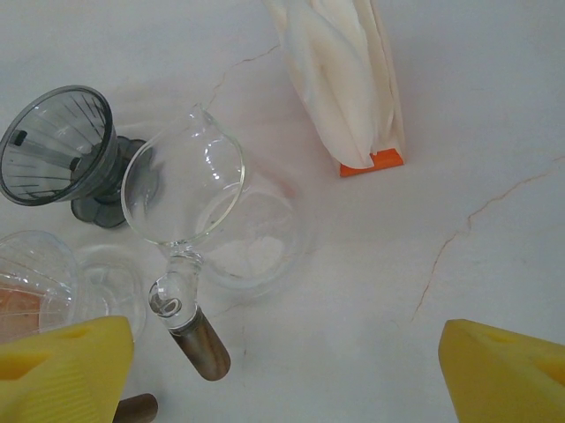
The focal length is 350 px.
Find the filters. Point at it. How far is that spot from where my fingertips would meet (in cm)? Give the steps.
Where the fingertips would meet: pixel (285, 335), depth ≈ 9.4 cm
Filters: pixel (340, 79), depth ≈ 22.2 cm
Ahead = object depth - fingertip depth = 22.2 - 9.4 = 12.8 cm
Right of the fingertips ≈ 3.7 cm
Down from the fingertips ≈ -11.8 cm
Total distance = √(ahead² + right² + down²) = √(12.8² + 3.7² + (-11.8)²) = 17.8 cm
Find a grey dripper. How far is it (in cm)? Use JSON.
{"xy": [57, 145], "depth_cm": 30.6}
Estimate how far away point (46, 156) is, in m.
0.301
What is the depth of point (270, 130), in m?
0.319
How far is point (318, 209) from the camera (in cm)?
28.3
